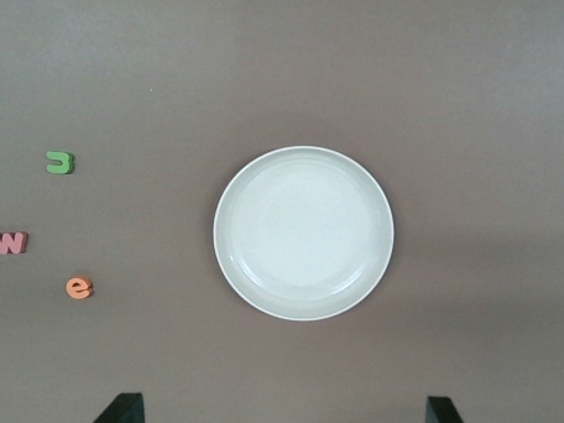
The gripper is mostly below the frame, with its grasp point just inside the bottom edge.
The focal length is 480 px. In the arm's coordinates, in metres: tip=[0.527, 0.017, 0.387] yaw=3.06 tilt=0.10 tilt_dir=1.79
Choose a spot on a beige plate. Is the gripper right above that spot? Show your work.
Beige plate: at (303, 231)
Spot straight below the gripper: (297, 215)
Gap right in the image ≈ 0.007 m
Gap up in the image ≈ -0.020 m
Image right, in the arm's axes = (cos(yaw), sin(yaw)) = (cos(3.06), sin(3.06)) = (-0.997, 0.082)
Image up, in the arm's axes = (-sin(yaw), cos(yaw)) = (-0.082, -0.997)
Move = gap right × image right + gap up × image up = 0.007 × (-0.997, 0.082) + (-0.020) × (-0.082, -0.997) = (-0.005, 0.021) m
Target = tip + move = (0.527, 0.017) + (-0.005, 0.021) = (0.522, 0.038) m
Distance to move = √((-0.005)² + 0.021²) = 0.022 m
Lined up (within 0.02 m)? 0.022 ≥ 0.02, so no
